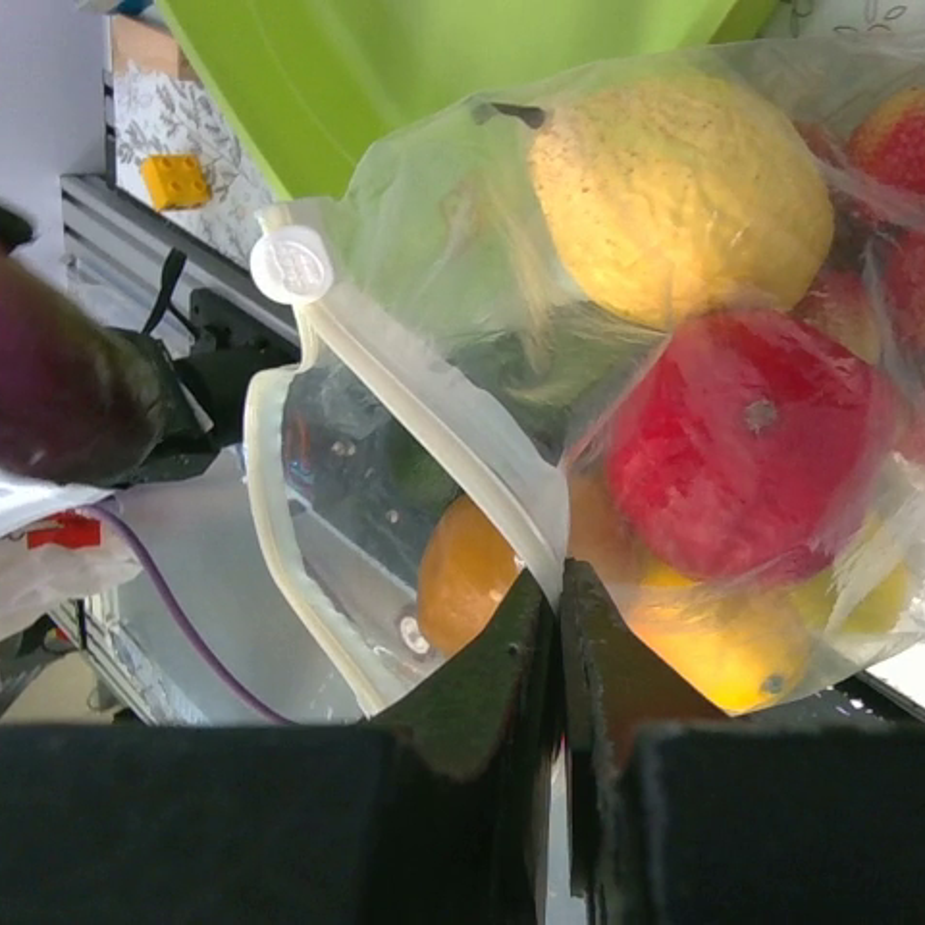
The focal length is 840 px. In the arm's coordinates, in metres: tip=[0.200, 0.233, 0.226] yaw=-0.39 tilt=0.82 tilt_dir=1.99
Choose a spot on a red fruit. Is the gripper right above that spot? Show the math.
Red fruit: at (752, 422)
Going straight down, the gripper lands at: (676, 507)
Offset right in the picture ≈ 0.007 m
Offset up in the picture ≈ 0.016 m
Picture right, in the arm's axes = (cos(yaw), sin(yaw)) = (cos(-0.39), sin(-0.39)) = (0.925, -0.380)
Picture up, in the arm's axes = (-sin(yaw), cos(yaw)) = (0.380, 0.925)
Move = offset right × picture right + offset up × picture up = 0.007 × (0.925, -0.380) + 0.016 × (0.380, 0.925) = (0.013, 0.012) m
Goal = tip + move = (0.200, 0.233) + (0.013, 0.012) = (0.213, 0.245) m
Distance to move = √(0.013² + 0.012²) = 0.018 m
Lined up (within 0.02 m)? 0.018 < 0.02, so yes
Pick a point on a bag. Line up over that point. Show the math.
Bag: at (679, 288)
Going straight down, the gripper lands at: (676, 507)
Offset right in the picture ≈ -0.016 m
Offset up in the picture ≈ 0.043 m
Picture right, in the arm's axes = (cos(yaw), sin(yaw)) = (cos(-0.39), sin(-0.39)) = (0.925, -0.380)
Picture up, in the arm's axes = (-sin(yaw), cos(yaw)) = (0.380, 0.925)
Move = offset right × picture right + offset up × picture up = -0.016 × (0.925, -0.380) + 0.043 × (0.380, 0.925) = (0.002, 0.046) m
Goal = tip + move = (0.200, 0.233) + (0.002, 0.046) = (0.202, 0.279) m
Distance to move = √(0.002² + 0.046²) = 0.046 m
Lined up already (within 0.02 m)? 0.046 ≥ 0.02, so no
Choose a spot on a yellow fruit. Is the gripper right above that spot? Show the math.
Yellow fruit: at (673, 168)
Going straight down, the gripper lands at: (676, 507)
Offset right in the picture ≈ -0.022 m
Offset up in the picture ≈ 0.069 m
Picture right, in the arm's axes = (cos(yaw), sin(yaw)) = (cos(-0.39), sin(-0.39)) = (0.925, -0.380)
Picture up, in the arm's axes = (-sin(yaw), cos(yaw)) = (0.380, 0.925)
Move = offset right × picture right + offset up × picture up = -0.022 × (0.925, -0.380) + 0.069 × (0.380, 0.925) = (0.006, 0.072) m
Goal = tip + move = (0.200, 0.233) + (0.006, 0.072) = (0.206, 0.305) m
Distance to move = √(0.006² + 0.072²) = 0.072 m
Lined up (within 0.02 m)? 0.072 ≥ 0.02, so no
